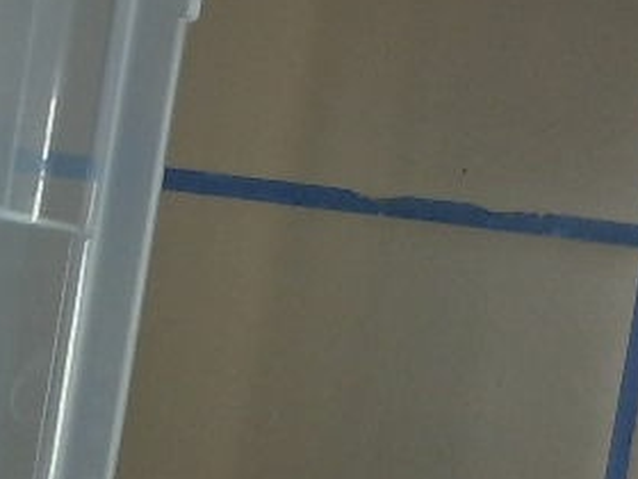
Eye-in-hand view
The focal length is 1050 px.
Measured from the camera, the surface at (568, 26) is 458 millimetres away.
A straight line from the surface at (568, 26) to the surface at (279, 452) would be 219 millimetres long.
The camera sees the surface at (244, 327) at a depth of 452 millimetres.
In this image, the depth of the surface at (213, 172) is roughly 438 millimetres.
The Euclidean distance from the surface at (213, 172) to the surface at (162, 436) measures 115 millimetres.
